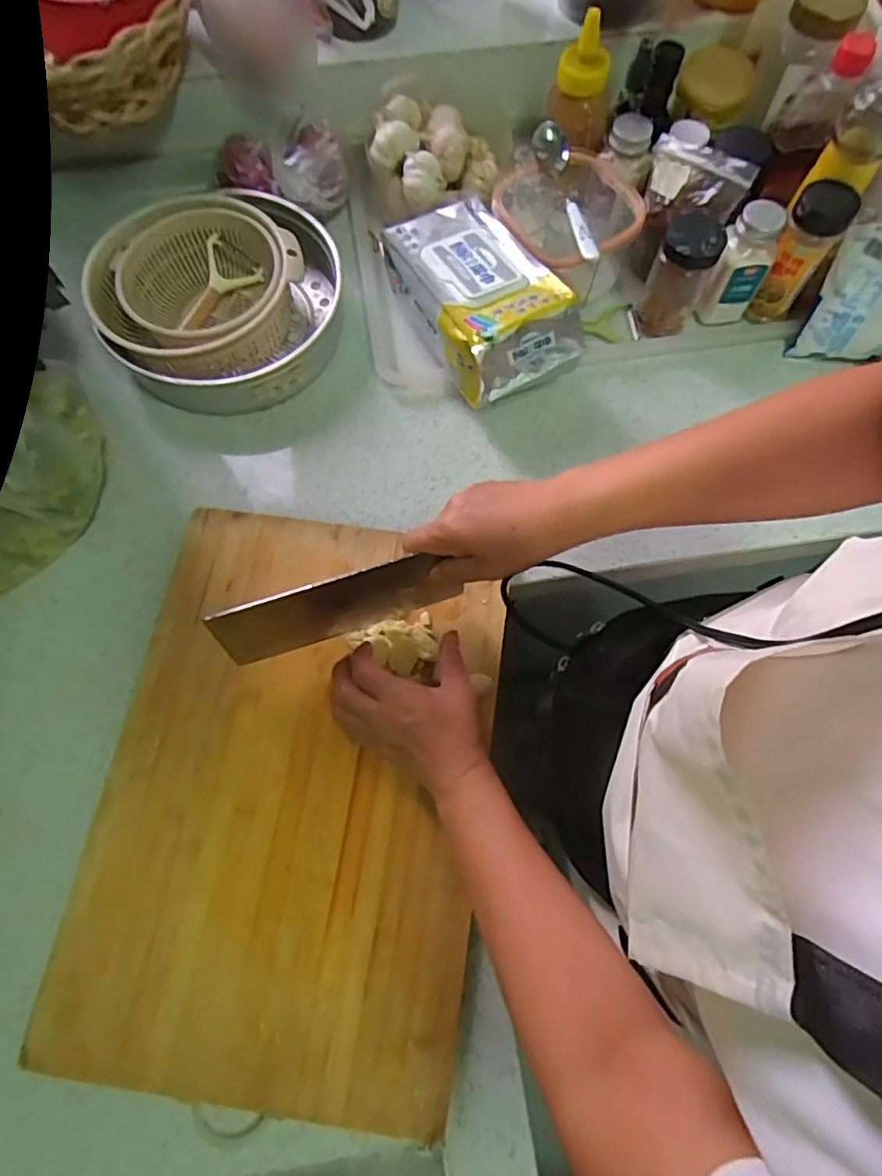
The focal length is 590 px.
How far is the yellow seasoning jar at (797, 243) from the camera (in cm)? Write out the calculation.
Edge pixels: (841, 181), (753, 322)
True size ~ 17.3 cm
Apparent size = sqrt((841 - 753)**2 + (322 - 181)**2) = 166 px
Depth = focal length * true size / apparent size = 590 * 17.3 / 166 = 61.5 cm
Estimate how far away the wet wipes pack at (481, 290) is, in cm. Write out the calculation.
Edge pixels: (434, 209), (541, 381)
True size ~ 21.2 cm
Apparent size = sqrt((541 - 434)**2 + (381 - 209)**2) = 203 px
Depth = focal length * true size / apparent size = 590 * 21.2 / 203 = 61.6 cm
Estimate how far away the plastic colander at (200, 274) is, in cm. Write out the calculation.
Edge pixels: (81, 288), (291, 288)
True size ~ 22.4 cm
Apparent size = 291 - 81 = 210 px
Depth = focal length * true size / apparent size = 590 * 22.4 / 210 = 62.9 cm
